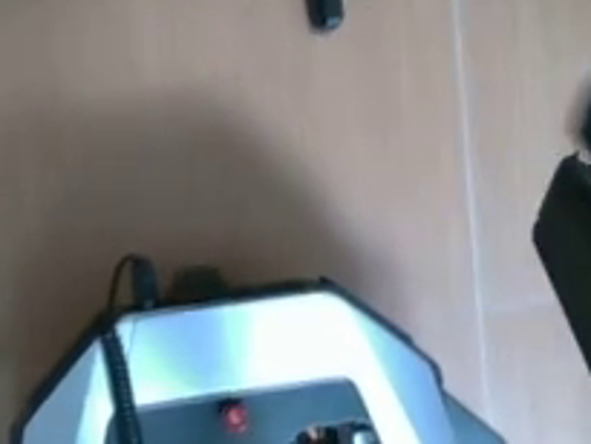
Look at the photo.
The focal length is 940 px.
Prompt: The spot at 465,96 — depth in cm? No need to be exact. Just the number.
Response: 132

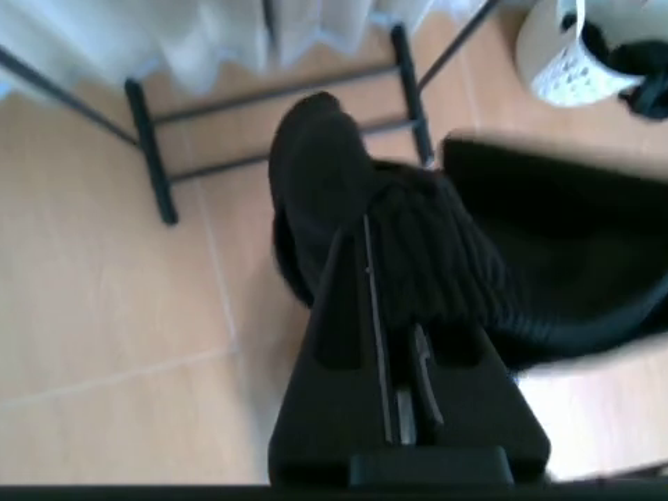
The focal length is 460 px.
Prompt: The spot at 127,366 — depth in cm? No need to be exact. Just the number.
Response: 126

